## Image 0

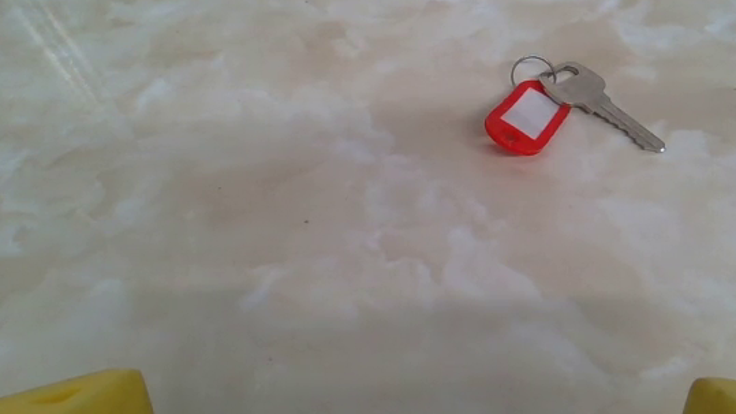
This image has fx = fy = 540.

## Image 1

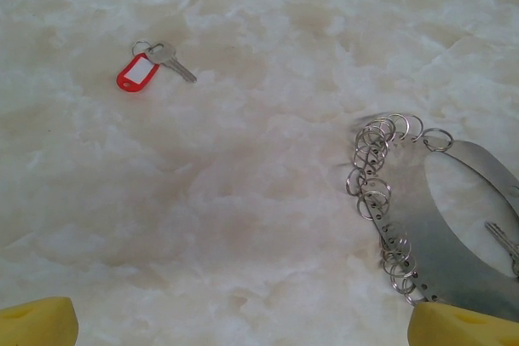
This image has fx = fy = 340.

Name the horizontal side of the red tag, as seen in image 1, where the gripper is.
Right
